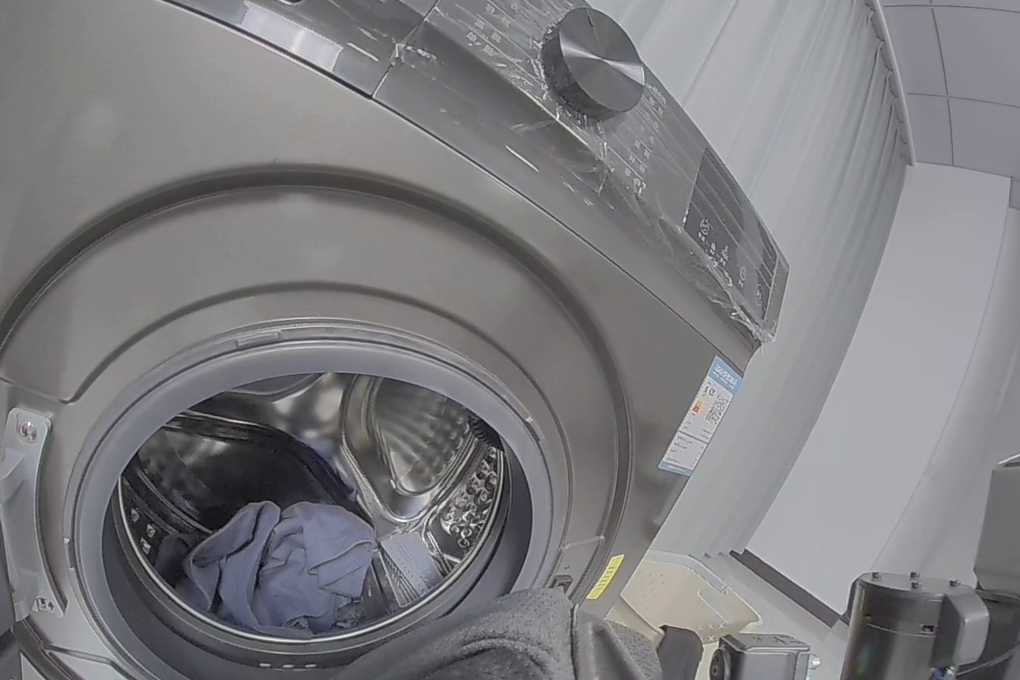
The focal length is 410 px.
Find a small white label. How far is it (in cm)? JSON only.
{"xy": [716, 390], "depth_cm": 36.3}
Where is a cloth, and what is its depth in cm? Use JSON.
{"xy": [273, 572], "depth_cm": 36.5}
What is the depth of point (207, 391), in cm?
15.0
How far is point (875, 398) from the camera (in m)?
2.001
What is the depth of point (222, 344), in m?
0.149
